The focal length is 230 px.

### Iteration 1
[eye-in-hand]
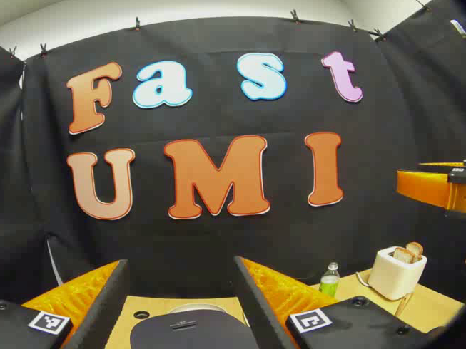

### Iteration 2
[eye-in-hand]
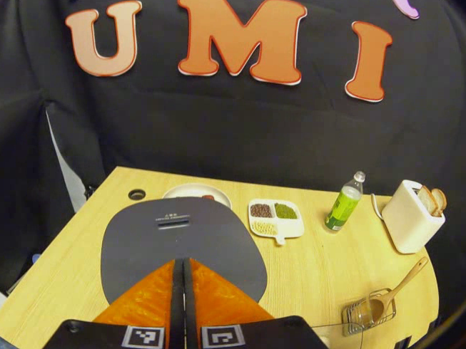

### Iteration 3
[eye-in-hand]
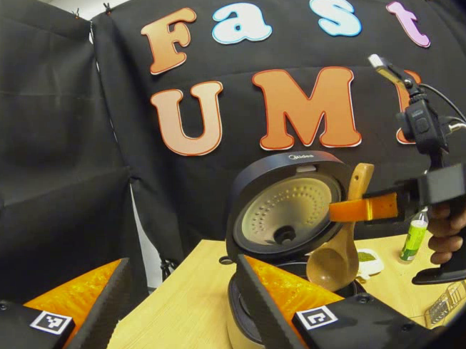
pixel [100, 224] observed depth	815 mm
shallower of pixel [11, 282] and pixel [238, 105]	pixel [11, 282]
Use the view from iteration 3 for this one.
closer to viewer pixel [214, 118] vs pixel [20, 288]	pixel [20, 288]
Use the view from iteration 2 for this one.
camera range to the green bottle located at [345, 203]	573 mm
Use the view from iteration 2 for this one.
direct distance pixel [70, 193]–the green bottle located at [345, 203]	1310 mm
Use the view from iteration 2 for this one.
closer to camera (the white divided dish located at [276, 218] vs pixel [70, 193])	the white divided dish located at [276, 218]
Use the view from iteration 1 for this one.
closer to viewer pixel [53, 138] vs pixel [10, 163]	pixel [10, 163]
